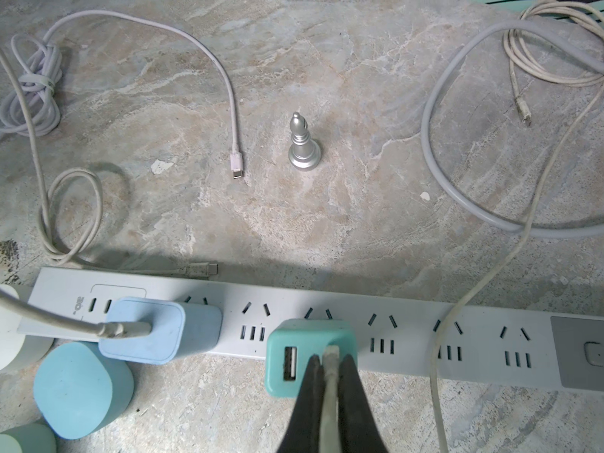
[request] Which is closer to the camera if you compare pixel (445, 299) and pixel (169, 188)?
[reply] pixel (445, 299)
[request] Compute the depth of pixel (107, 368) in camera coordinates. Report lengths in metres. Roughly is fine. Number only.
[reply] 0.18
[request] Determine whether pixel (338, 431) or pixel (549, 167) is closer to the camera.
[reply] pixel (338, 431)
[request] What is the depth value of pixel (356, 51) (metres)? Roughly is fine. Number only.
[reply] 0.28
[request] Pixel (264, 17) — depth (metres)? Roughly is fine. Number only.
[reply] 0.30
